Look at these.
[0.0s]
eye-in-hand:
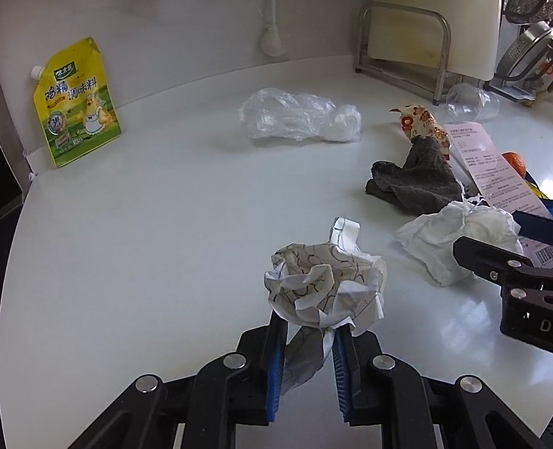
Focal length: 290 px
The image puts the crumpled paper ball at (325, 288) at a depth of 95 millimeters.
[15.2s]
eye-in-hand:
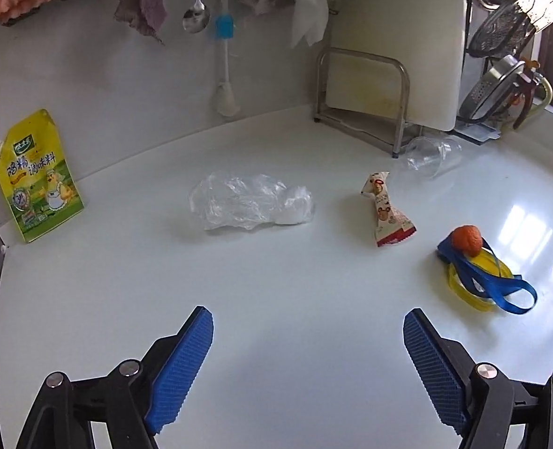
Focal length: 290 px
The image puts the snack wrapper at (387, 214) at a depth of 287 millimeters.
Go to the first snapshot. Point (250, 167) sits 287 millimeters from the camera.
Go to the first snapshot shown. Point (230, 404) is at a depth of 65 millimeters.
